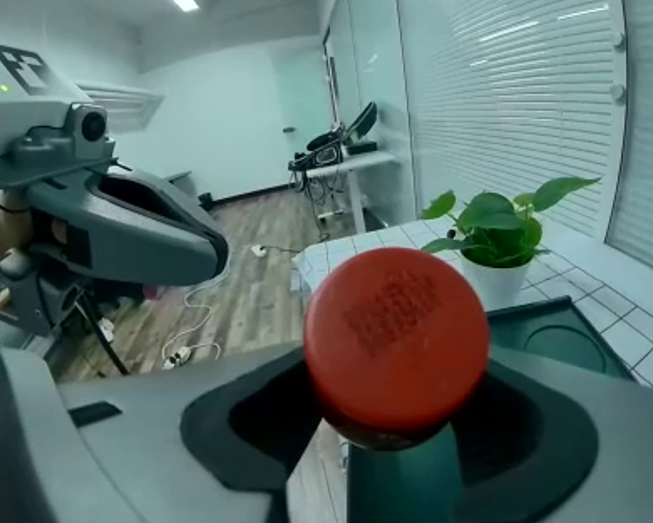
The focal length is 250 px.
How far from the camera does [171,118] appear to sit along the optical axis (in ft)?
12.91

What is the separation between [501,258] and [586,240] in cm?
38.4

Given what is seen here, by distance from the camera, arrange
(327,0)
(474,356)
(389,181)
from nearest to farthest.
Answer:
(474,356), (389,181), (327,0)

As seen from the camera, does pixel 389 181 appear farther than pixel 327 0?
No

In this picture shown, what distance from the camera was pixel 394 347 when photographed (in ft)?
0.26

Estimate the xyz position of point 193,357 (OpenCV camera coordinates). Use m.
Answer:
(-0.823, 0.597, 1.522)

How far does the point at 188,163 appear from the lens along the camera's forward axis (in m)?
4.29

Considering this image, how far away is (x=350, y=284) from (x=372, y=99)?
230.9cm

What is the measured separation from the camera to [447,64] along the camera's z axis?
0.75 m

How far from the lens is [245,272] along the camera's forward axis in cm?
236.5

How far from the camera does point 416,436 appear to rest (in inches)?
3.15

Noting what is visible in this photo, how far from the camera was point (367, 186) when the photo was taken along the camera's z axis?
2.86m

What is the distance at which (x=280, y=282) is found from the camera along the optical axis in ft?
6.89

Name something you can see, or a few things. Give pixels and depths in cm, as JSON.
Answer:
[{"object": "bottle", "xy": [395, 332], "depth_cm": 7.9}]

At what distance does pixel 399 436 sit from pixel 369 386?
0.03 metres

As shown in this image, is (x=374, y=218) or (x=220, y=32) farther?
(x=220, y=32)

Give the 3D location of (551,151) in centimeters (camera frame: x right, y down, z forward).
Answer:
(56.3, -26.6, 43.9)

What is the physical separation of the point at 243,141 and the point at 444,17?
4.26 m
